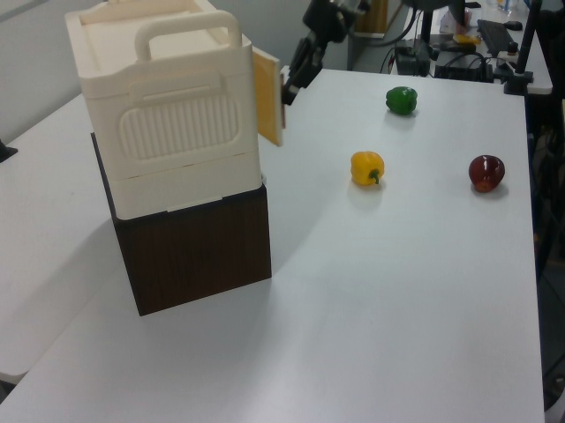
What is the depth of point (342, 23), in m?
0.825
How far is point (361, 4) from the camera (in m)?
0.811
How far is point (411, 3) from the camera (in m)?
0.728
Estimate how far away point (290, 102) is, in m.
0.914
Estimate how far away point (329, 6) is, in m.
0.812
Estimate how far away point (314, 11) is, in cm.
82.7
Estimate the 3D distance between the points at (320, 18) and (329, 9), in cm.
2.0
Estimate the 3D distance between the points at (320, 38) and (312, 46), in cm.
1.8
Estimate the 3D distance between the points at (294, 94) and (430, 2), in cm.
26.9
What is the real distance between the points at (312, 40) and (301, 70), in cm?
5.2
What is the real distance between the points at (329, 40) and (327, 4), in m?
0.052
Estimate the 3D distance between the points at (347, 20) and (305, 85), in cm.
11.8
